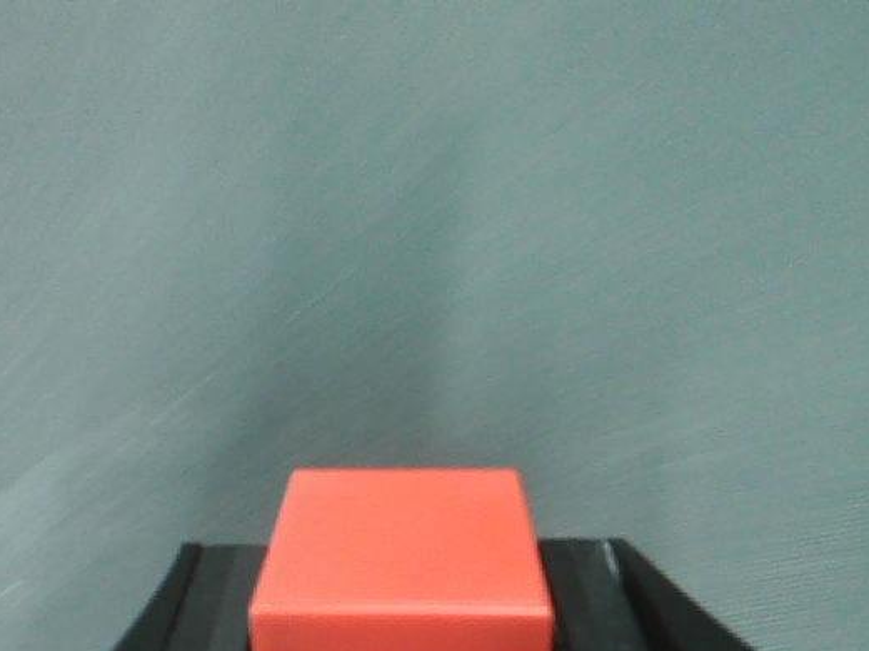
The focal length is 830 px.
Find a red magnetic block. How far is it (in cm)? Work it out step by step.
Location: (402, 613)
Endpoints: (251, 635), (551, 635)
Size in pixels = 551 − 251 = 300 px
True size ≈ 3.2 cm
Depth = focal length × true size ÷ size in pixels = 830 × 3.2 ÷ 300 = 8.9 cm
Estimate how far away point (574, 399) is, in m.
0.237
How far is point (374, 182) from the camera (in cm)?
25.4
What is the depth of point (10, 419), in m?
0.237
